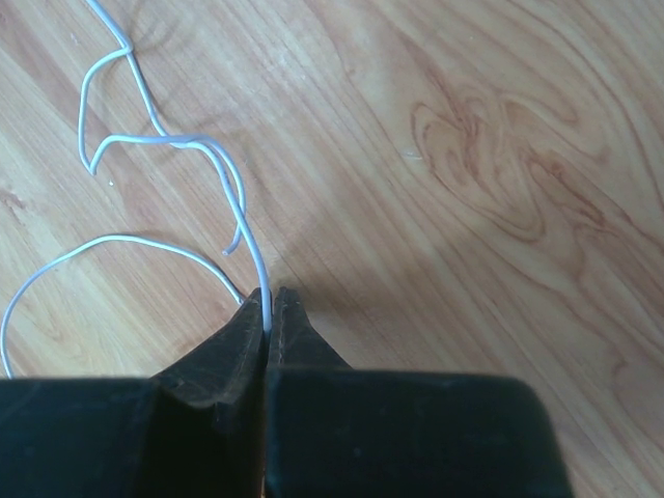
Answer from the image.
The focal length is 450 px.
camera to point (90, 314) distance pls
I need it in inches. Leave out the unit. 7.5
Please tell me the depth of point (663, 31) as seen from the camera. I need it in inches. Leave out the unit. 3.9
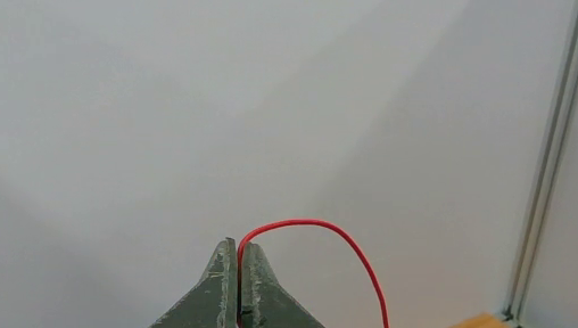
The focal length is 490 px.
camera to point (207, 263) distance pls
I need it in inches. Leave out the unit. 27.7
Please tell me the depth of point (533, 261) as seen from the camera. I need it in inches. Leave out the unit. 43.1
